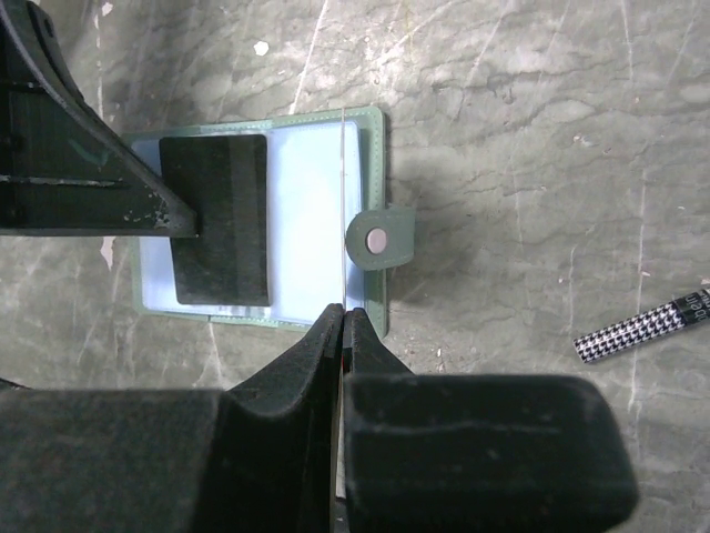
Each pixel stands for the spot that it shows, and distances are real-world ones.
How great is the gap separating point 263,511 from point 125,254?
26.0cm

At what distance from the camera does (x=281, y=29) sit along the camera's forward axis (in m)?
0.20

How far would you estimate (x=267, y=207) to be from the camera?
213 millimetres

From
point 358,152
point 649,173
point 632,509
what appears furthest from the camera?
point 358,152

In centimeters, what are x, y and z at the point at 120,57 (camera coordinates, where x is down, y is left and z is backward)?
(-11.8, 13.9, -24.7)

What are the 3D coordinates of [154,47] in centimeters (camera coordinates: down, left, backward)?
(-11.8, 11.4, -23.6)

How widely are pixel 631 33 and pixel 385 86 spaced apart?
9.2 centimetres

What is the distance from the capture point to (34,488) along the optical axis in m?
0.03

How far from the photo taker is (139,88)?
0.24 meters

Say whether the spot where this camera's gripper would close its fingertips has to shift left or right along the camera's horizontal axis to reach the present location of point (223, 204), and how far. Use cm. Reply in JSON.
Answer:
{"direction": "left", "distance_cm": 6.7}

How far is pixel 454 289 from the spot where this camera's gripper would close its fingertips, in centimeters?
5.6

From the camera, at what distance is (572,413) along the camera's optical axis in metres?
0.03

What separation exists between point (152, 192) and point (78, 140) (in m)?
0.04

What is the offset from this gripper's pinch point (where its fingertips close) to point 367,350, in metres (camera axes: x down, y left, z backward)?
(0.004, -0.004, 0.047)

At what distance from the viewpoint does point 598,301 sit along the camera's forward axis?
0.540ft

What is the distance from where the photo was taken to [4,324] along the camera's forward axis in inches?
13.05

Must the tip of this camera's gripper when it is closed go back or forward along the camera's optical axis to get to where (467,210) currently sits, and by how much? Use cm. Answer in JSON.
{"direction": "forward", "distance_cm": 3.0}

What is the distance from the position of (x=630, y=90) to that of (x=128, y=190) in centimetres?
21.3

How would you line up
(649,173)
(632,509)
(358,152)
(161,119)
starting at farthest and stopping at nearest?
1. (161,119)
2. (358,152)
3. (649,173)
4. (632,509)

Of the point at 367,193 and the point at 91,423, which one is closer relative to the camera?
the point at 91,423

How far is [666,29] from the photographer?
146 millimetres

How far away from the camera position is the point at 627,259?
6.25 inches

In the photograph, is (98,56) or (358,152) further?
(98,56)

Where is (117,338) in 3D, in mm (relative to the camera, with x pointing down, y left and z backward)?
(48, 159, -280)

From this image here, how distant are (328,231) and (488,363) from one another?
0.09 meters

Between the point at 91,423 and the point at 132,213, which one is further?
the point at 132,213

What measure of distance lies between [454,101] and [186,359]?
20.3 cm
